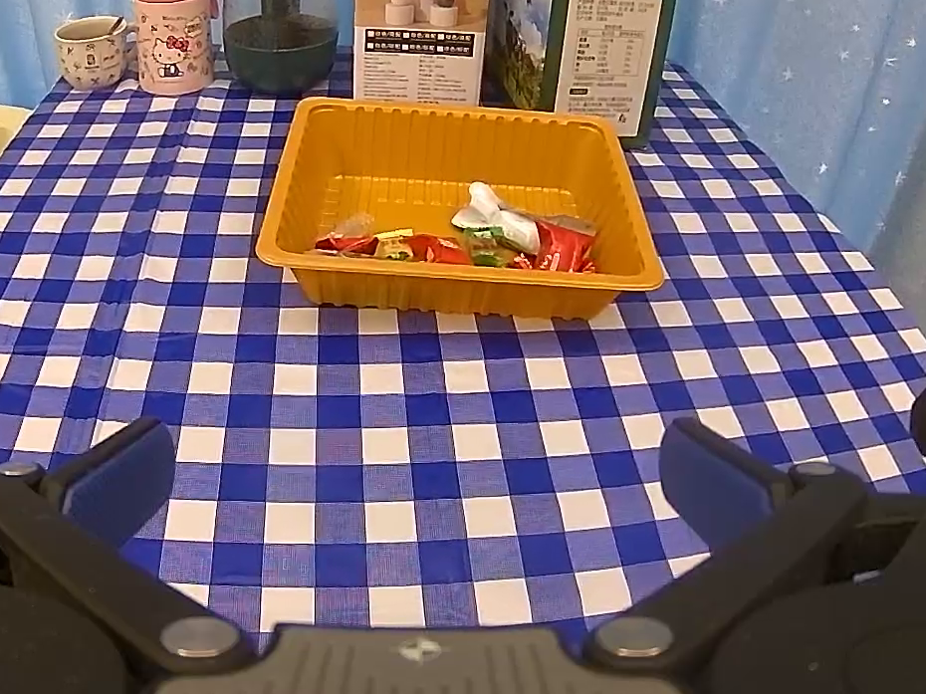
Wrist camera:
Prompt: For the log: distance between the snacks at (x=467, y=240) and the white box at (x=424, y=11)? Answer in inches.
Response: 10 in

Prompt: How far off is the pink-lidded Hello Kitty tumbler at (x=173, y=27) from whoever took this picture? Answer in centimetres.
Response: 74 cm

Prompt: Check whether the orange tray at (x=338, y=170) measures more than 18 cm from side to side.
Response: yes

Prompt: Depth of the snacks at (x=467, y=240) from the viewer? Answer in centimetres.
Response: 58 cm

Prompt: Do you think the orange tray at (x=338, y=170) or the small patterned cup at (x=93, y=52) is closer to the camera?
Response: the orange tray

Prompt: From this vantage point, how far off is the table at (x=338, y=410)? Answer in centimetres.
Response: 45 cm

